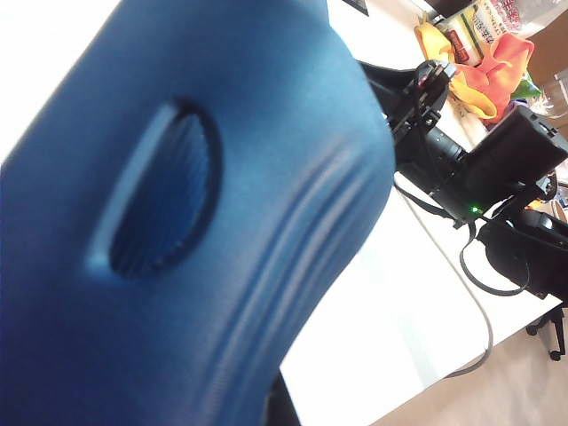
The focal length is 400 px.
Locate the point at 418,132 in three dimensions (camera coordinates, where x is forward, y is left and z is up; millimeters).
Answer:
(378, -119, 76)

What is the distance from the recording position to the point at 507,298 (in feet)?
2.372

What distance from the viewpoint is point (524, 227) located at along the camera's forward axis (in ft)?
1.223

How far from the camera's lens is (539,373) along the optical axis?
2799 millimetres

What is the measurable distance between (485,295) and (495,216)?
33.7 cm

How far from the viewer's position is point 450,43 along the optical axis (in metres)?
0.841

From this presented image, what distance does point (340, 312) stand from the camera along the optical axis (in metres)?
0.407

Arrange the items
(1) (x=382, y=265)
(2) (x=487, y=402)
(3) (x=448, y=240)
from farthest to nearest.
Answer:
(2) (x=487, y=402), (3) (x=448, y=240), (1) (x=382, y=265)

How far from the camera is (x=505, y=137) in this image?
0.356 metres

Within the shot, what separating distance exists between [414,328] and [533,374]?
2840 mm

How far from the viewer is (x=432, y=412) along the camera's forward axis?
1.824 meters

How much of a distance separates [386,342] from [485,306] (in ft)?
0.966

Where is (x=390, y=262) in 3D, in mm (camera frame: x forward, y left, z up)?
(501, -123, -60)

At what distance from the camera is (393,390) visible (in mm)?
425

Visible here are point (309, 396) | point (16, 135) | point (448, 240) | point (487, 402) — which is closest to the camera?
point (16, 135)

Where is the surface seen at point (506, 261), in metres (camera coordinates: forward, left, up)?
(0.380, -0.201, -0.044)

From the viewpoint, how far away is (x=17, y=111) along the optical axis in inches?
10.02

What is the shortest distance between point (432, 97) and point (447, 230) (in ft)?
1.110

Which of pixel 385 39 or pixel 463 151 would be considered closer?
pixel 463 151

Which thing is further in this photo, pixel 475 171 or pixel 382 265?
pixel 382 265

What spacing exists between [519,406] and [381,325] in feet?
8.511

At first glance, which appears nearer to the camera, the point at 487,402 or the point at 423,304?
the point at 423,304

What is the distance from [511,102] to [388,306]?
62.2cm
